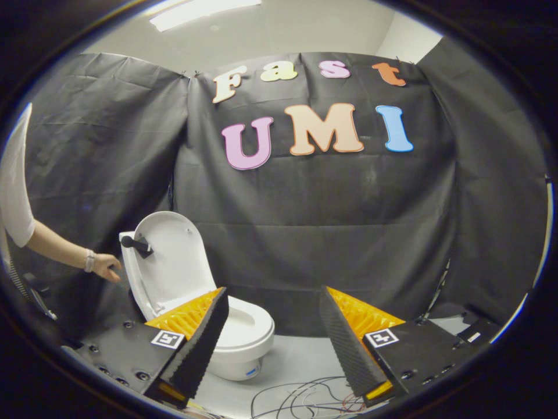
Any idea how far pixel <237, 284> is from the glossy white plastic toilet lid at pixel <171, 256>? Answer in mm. Approx. 486 mm
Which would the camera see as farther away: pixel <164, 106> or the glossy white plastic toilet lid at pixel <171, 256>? Pixel <164, 106>
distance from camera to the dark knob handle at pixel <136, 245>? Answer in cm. Approx. 41.6 cm
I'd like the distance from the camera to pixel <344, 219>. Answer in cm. Approx. 79.1 cm
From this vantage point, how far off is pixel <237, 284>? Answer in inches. Approx. 36.3 in
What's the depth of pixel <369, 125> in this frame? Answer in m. Approx. 0.725 m
